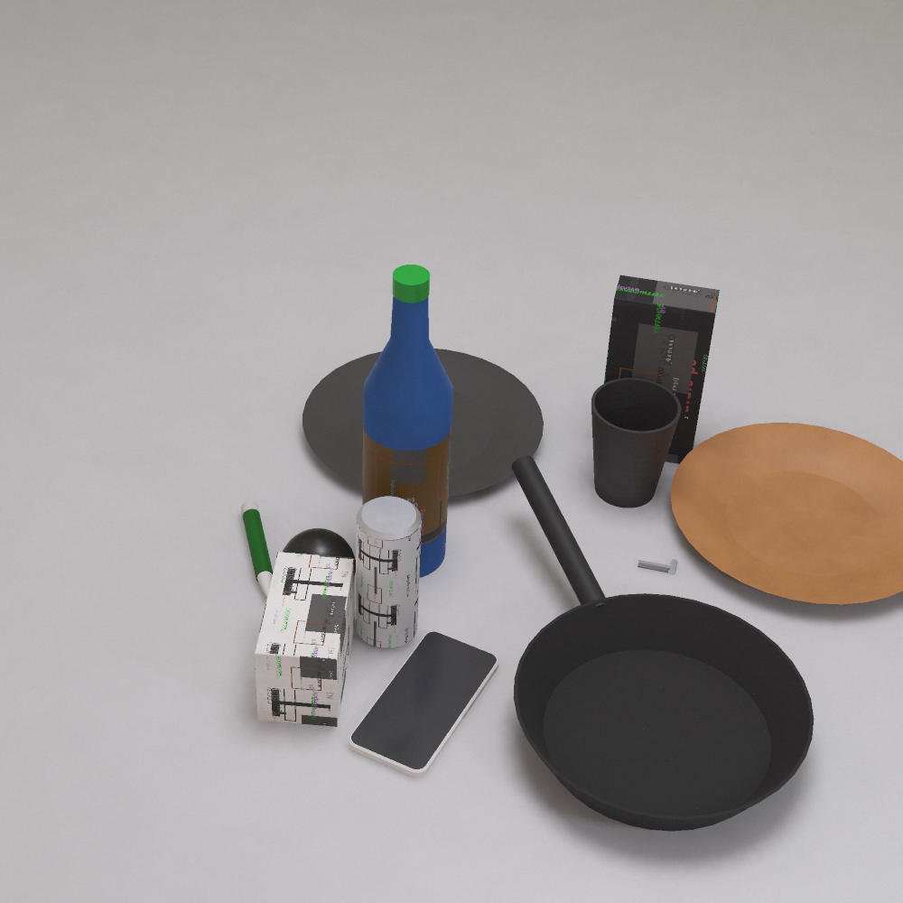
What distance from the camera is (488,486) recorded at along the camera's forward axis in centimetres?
157.2

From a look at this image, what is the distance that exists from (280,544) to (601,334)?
47.1 centimetres

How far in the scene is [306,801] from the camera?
129.7 centimetres

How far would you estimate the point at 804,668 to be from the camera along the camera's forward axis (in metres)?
1.427

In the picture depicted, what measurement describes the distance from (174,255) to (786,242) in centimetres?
71.1

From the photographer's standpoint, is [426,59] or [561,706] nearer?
[561,706]

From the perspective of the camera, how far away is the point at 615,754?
134.0 centimetres

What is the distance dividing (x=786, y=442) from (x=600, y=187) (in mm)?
527

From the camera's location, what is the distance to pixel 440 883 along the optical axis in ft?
4.077

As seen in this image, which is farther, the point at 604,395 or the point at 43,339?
the point at 43,339

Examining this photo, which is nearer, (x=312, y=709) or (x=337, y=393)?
(x=312, y=709)

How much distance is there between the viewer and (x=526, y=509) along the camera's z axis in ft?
5.158

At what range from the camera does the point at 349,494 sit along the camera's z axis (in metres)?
1.579

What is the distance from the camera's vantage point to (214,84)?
2.205 m

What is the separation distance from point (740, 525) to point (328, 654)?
0.454 m

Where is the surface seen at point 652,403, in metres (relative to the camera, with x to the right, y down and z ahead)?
(0.190, -0.046, 1.573)

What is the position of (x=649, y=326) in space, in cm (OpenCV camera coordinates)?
(18.3, -11.6, 153.9)
